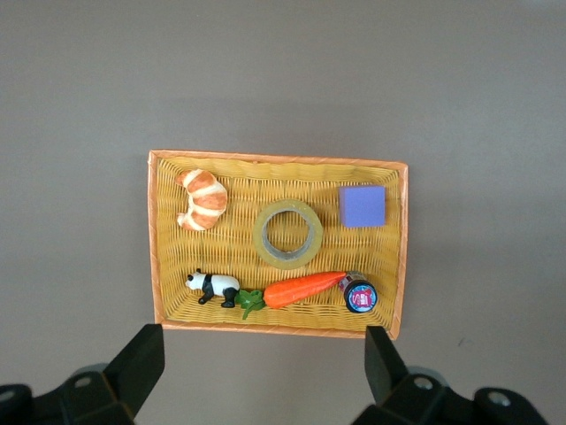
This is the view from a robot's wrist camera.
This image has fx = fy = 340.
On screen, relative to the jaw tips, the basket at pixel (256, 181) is higher.
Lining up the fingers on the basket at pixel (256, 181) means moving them 0.04m to the left and 0.08m up.
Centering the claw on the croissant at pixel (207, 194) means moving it 0.11m to the left and 0.06m up.
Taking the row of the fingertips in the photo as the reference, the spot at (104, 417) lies below it.
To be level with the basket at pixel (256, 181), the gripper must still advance 0.43m.
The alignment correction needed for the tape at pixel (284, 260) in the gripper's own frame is 0.01m to the right and 0.04m down.
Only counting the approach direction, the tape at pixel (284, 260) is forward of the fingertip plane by 0.38m.
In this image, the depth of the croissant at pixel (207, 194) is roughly 0.54m.
